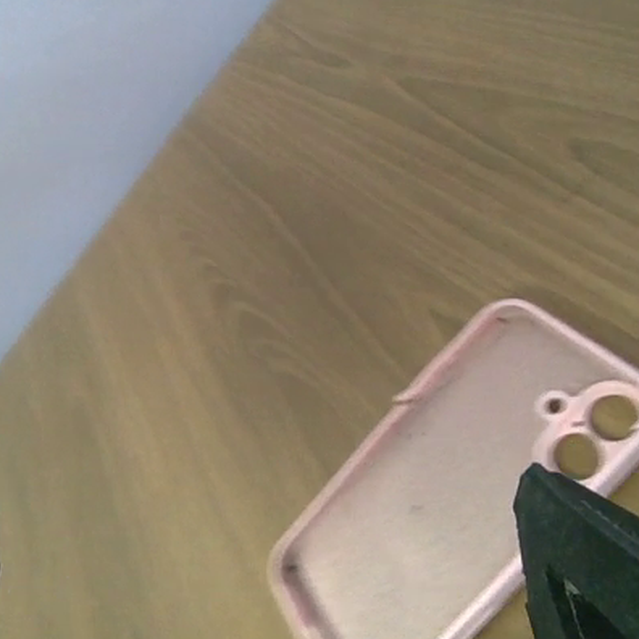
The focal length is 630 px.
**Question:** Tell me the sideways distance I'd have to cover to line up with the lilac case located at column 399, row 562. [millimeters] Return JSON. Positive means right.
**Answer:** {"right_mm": 54}

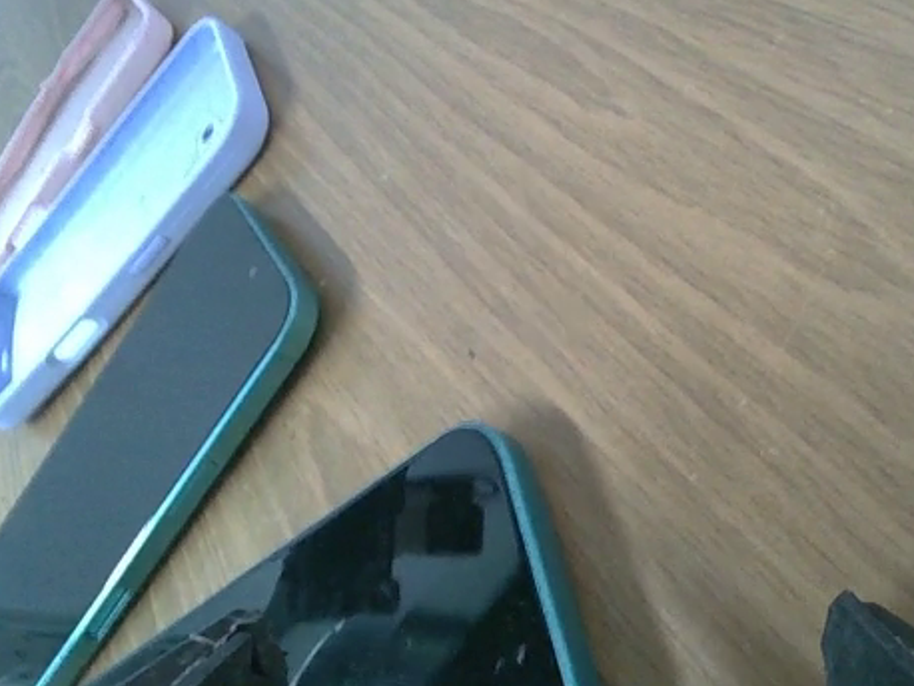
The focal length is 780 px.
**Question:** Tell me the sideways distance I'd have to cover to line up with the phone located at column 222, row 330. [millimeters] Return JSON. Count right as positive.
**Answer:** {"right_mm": -82}

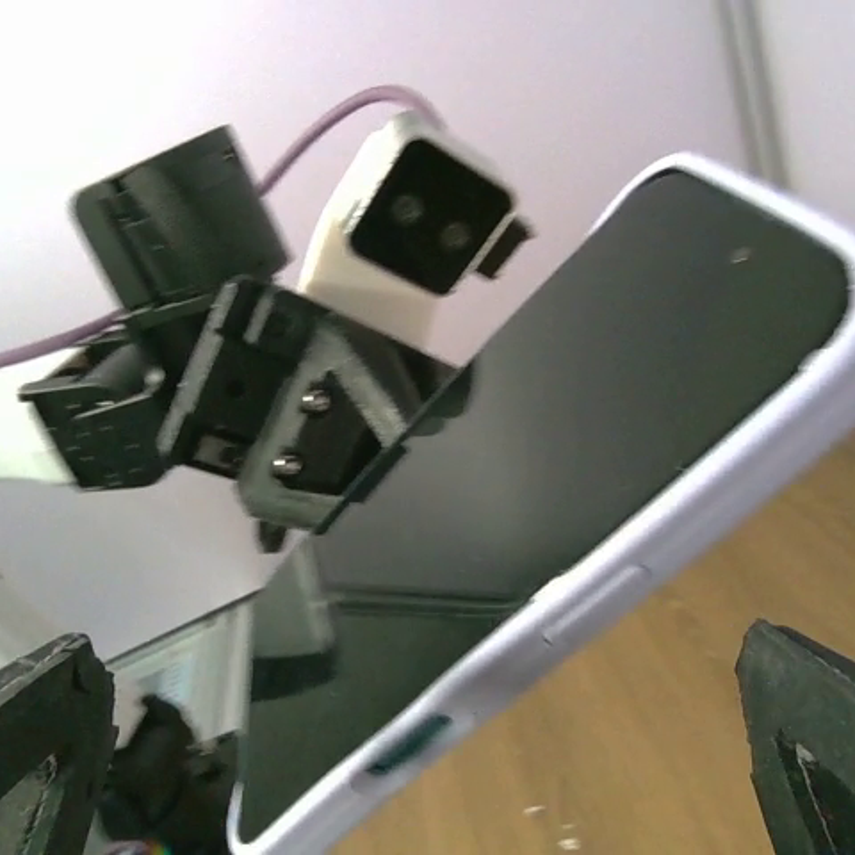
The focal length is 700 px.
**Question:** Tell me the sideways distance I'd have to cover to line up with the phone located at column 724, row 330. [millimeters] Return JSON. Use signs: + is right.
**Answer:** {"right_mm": 41}

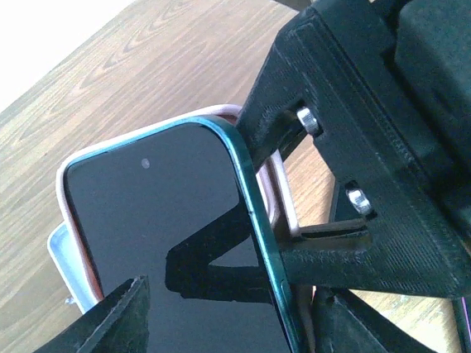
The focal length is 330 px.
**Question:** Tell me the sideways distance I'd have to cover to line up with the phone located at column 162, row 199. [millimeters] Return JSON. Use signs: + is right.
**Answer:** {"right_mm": -18}

